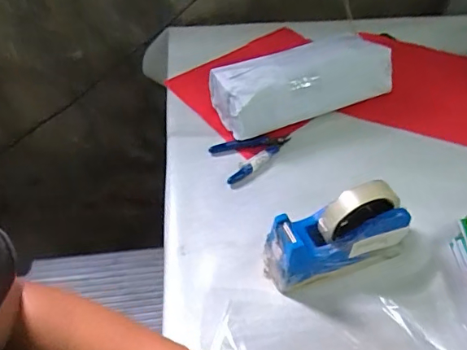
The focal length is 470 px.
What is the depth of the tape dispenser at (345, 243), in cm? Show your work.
Edges: (264, 267), (410, 213)
True size across the line of sight ≈ 17.5 cm
Apparent size = sqrt((410 - 264)^2 + (267 - 213)^2) = 156 px
Distance = focal length * true size / apparent size = 470 * 17.5 / 156 = 52.7 cm
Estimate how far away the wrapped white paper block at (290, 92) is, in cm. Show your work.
Edges: (213, 108), (391, 59)
True size across the line of sight ≈ 27.4 cm
Apparent size = sqrt((391 - 213)^2 + (108 - 59)^2) = 185 px
Distance = focal length * true size / apparent size = 470 * 27.4 / 185 = 69.6 cm
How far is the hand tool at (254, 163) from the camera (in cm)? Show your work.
Edges: (208, 151), (290, 138)
True size across the line of sight ≈ 11.9 cm
Apparent size = sqrt((290 - 208)^2 + (151 - 138)^2) = 83 px
Distance = focal length * true size / apparent size = 470 * 11.9 / 83 = 67.4 cm
